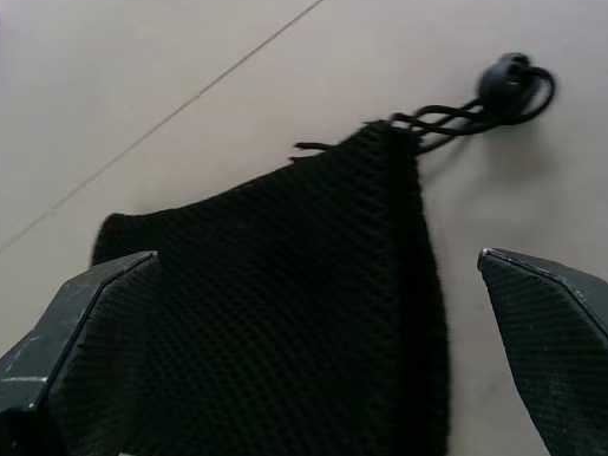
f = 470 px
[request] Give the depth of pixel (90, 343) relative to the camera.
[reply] About 0.065 m.
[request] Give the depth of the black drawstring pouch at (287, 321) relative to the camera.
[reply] About 0.144 m.
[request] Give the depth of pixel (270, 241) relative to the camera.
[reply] About 0.156 m.
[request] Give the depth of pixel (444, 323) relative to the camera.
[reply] About 0.129 m.
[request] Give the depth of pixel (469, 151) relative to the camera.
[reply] About 0.144 m.
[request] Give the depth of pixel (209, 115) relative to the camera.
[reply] About 0.220 m.
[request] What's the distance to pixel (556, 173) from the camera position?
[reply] About 0.129 m.
